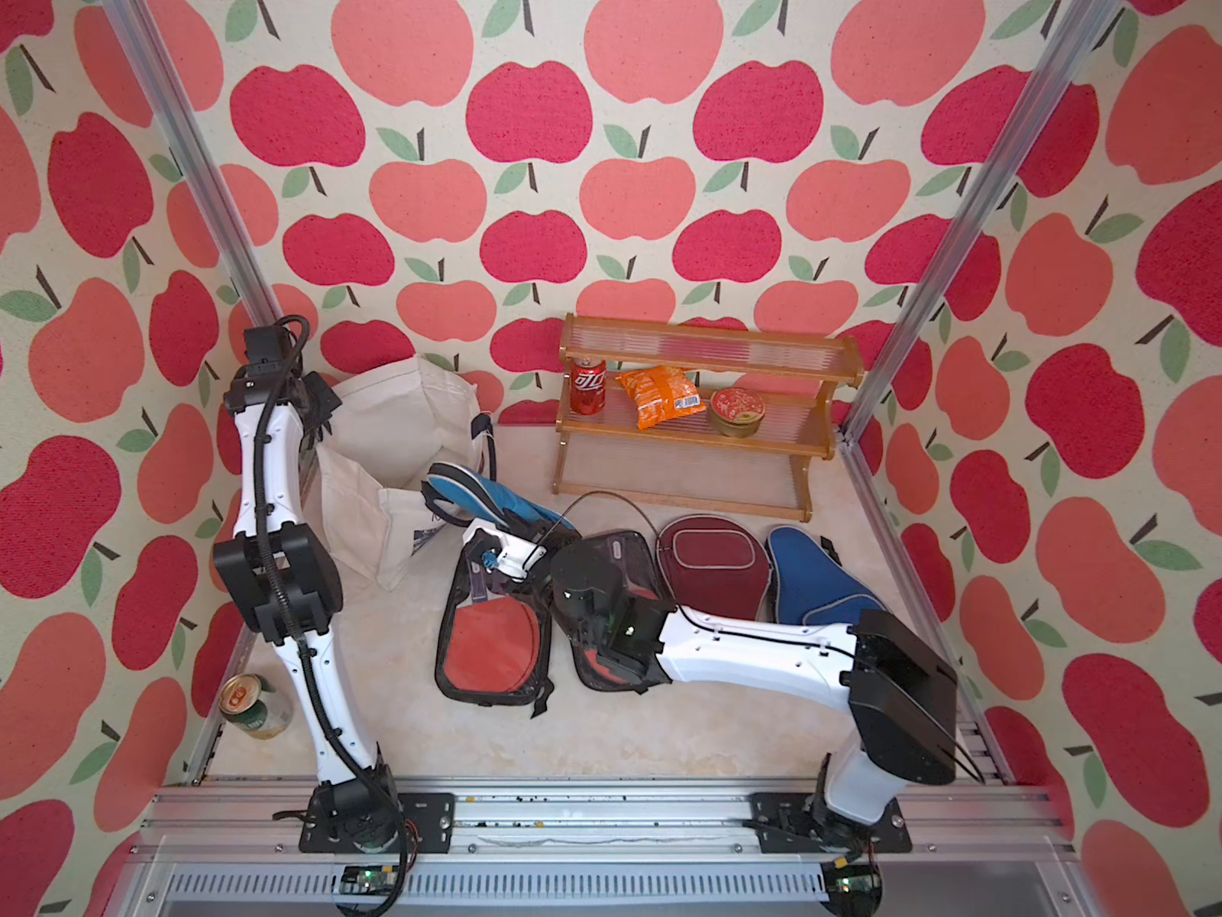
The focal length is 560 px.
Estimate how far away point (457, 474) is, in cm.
68.7
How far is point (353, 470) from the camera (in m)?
0.86
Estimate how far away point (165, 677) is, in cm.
79.1
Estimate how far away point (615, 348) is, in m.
1.13
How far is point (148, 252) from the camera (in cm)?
75.1
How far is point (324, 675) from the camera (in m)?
0.62
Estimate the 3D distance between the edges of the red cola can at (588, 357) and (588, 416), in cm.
11.3
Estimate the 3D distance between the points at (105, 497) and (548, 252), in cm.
74.2
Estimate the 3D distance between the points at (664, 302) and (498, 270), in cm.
31.4
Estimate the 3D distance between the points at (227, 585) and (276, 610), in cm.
5.5
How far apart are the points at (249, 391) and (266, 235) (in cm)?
42.7
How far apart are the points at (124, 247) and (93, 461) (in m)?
0.28
